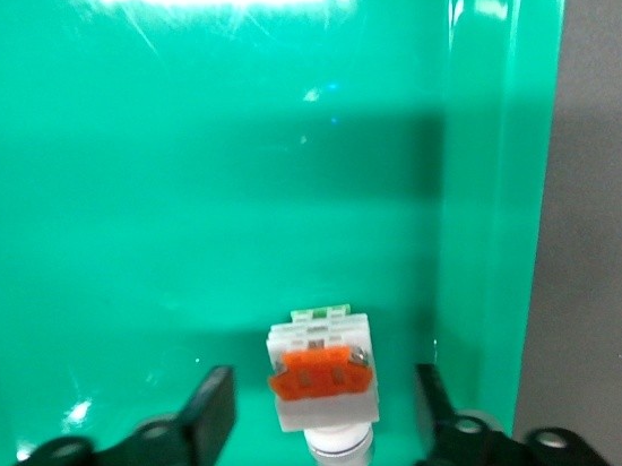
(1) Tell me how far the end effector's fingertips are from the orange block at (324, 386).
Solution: 0.6 in
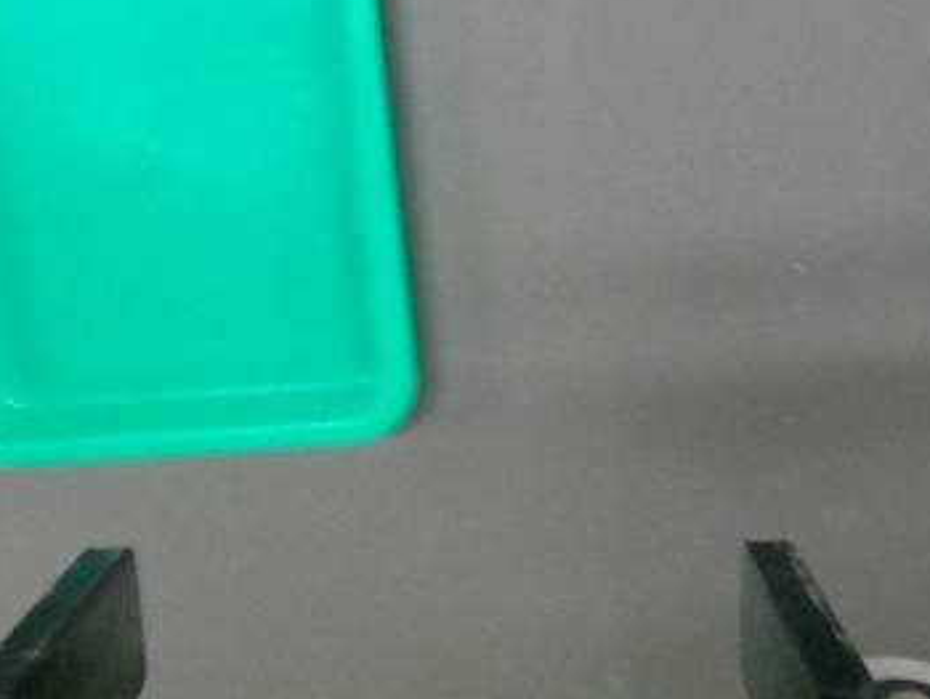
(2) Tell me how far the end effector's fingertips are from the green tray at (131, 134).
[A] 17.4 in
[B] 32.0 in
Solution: [A] 17.4 in
